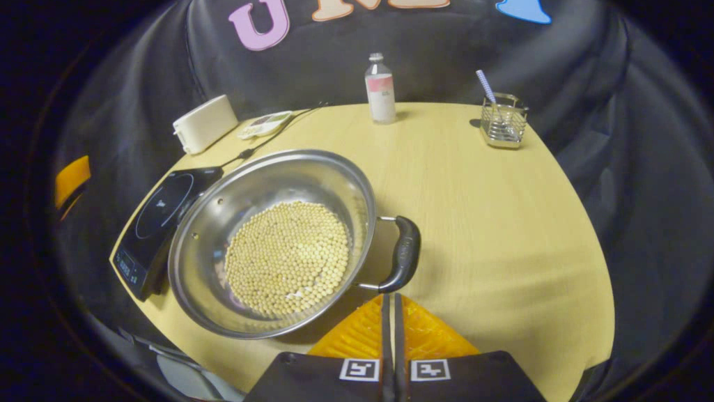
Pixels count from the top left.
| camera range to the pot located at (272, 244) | 0.284 metres |
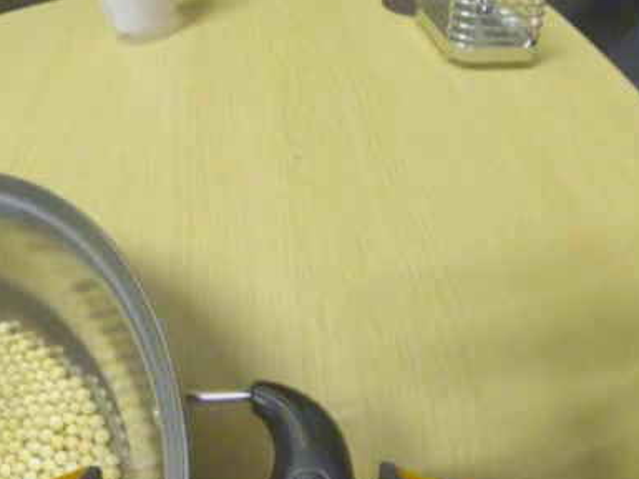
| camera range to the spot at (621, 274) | 0.244 metres |
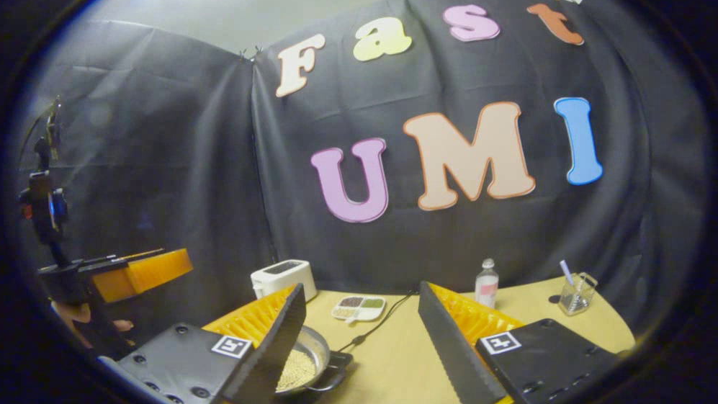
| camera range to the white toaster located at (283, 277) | 0.648 metres |
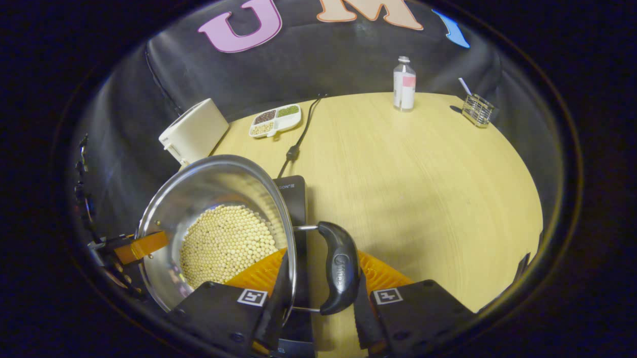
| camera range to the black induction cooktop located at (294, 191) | 0.222 metres |
